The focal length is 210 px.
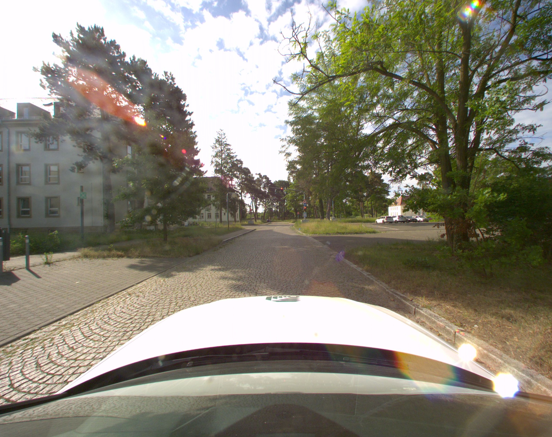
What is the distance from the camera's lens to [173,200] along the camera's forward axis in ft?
36.9

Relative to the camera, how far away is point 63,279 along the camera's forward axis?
569 centimetres

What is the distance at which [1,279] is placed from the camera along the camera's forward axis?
579 centimetres

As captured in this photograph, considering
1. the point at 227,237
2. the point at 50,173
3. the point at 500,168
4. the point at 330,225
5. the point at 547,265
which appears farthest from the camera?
the point at 50,173

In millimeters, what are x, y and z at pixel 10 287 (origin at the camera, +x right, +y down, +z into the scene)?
(-6636, 1698, 5097)

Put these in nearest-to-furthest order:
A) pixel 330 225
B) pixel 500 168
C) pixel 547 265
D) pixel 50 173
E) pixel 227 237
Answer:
pixel 547 265 < pixel 500 168 < pixel 227 237 < pixel 330 225 < pixel 50 173

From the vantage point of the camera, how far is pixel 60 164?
859 inches

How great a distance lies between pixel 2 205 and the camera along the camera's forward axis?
82.6ft

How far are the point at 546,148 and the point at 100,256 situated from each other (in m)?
17.9

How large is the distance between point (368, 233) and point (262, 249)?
40.3 ft

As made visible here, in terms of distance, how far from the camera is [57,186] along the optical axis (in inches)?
858

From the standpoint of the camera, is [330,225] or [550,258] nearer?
[550,258]

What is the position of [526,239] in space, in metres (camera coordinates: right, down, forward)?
(6.59, 0.58, 5.53)

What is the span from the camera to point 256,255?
8.53 m

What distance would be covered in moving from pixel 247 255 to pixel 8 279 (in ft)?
22.5

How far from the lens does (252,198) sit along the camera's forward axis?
56.2 meters

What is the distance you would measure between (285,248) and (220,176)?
53.0 meters

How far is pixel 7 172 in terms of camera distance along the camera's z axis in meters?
21.9

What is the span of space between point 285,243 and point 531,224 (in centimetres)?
946

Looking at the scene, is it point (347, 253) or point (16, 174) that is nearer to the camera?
point (347, 253)

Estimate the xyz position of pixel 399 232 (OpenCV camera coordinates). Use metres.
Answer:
(10.39, 1.34, 18.00)

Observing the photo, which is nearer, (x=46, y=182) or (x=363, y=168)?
(x=363, y=168)

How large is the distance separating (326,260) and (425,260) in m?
3.03
